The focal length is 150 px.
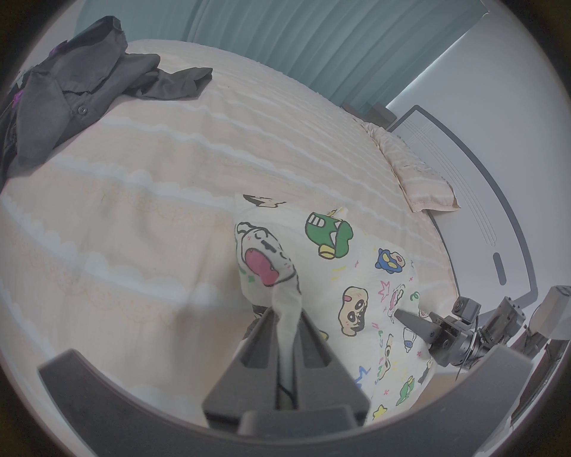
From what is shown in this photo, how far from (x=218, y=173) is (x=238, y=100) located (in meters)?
0.218

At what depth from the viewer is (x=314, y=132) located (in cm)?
32.1

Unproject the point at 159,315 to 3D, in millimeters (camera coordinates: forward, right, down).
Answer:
(72, -79, 55)

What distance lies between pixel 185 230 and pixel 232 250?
0.040 metres

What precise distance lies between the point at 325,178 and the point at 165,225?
22.6 cm

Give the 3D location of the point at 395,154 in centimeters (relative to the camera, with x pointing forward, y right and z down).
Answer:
(61.6, 54.3, -36.7)

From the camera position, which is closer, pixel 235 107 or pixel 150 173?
pixel 150 173

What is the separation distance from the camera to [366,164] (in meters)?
0.412

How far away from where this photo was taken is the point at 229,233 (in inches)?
4.72

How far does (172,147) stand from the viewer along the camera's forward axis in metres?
0.128

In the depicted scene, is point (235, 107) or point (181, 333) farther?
point (235, 107)

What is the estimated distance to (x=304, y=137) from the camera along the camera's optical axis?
280mm

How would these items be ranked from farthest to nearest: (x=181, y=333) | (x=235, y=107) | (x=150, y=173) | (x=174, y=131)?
(x=235, y=107)
(x=174, y=131)
(x=150, y=173)
(x=181, y=333)

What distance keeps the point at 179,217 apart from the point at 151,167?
0.206 feet

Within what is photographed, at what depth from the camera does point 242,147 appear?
17.7 cm

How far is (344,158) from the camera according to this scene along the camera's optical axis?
33.3 centimetres

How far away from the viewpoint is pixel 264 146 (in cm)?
20.0

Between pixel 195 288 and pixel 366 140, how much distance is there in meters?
0.865

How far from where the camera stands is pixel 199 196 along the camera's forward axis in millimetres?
122

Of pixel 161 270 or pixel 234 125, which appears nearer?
pixel 161 270

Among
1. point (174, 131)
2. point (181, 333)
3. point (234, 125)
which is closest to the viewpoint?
point (181, 333)

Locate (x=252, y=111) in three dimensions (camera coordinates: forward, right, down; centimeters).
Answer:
(23.7, -6.1, -21.4)

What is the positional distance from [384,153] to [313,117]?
0.490 m
